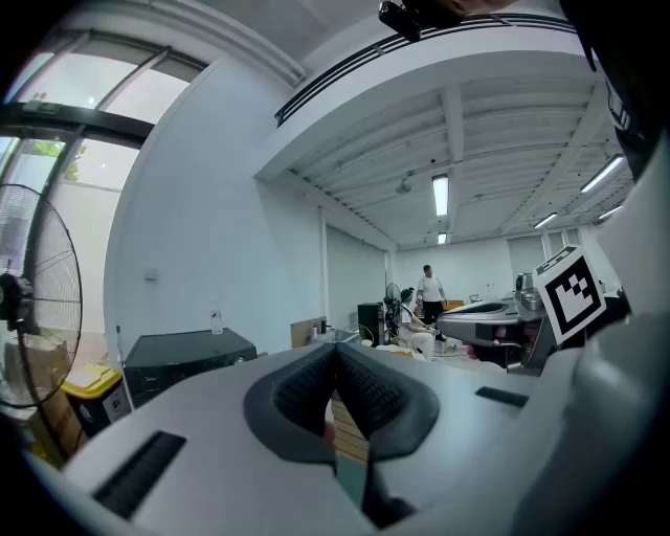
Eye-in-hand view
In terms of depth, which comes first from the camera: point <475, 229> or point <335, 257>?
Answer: point <335, 257>
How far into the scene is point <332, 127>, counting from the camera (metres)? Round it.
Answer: about 1.1 m
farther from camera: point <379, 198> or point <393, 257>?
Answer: point <393, 257>
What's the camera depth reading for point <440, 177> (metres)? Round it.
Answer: about 1.6 m
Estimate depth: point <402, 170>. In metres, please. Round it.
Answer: about 1.9 m
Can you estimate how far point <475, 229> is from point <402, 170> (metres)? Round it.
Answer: about 3.8 m
